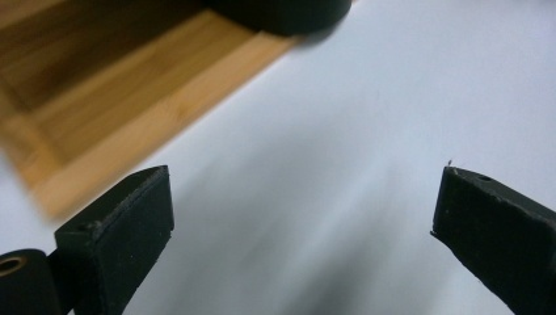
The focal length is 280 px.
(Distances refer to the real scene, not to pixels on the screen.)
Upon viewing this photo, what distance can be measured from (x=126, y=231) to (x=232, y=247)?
2.84 inches

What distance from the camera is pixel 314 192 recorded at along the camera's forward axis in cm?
14.7

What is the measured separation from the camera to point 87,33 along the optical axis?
207mm

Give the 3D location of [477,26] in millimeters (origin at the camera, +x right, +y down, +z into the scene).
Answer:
(151, -98, 211)

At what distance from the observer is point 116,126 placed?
16.3 centimetres

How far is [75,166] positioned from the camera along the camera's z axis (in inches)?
5.69

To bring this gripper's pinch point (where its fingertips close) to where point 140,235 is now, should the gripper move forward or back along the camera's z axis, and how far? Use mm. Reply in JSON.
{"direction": "back", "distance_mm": 40}

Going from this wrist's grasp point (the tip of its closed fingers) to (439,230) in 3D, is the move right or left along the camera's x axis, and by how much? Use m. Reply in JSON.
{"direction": "right", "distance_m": 0.039}

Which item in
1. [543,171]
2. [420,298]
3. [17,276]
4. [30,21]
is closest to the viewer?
[17,276]

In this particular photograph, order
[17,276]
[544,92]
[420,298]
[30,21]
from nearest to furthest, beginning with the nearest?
[17,276], [420,298], [544,92], [30,21]

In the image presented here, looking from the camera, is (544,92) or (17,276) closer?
(17,276)

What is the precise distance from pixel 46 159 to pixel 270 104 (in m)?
0.125

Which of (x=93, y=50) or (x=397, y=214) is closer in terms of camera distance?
(x=397, y=214)

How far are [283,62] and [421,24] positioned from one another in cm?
11.3

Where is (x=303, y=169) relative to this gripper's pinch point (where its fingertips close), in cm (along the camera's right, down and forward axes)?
(0.4, 0.0, 4.1)

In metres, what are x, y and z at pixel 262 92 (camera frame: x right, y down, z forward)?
(-0.009, -0.041, 0.180)

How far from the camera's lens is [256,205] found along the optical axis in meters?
0.144

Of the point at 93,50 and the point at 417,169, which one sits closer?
the point at 417,169

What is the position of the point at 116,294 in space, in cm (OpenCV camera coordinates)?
(-3.7, 3.1, 6.4)

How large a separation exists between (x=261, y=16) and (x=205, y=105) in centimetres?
7.8

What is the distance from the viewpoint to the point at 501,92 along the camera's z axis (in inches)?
7.07

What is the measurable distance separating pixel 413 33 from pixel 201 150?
6.89 inches

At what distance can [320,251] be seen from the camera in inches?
5.22

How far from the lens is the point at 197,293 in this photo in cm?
12.4

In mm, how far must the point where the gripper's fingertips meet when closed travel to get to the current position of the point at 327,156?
49

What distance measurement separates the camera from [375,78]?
186 mm

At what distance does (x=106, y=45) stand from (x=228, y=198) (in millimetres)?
150
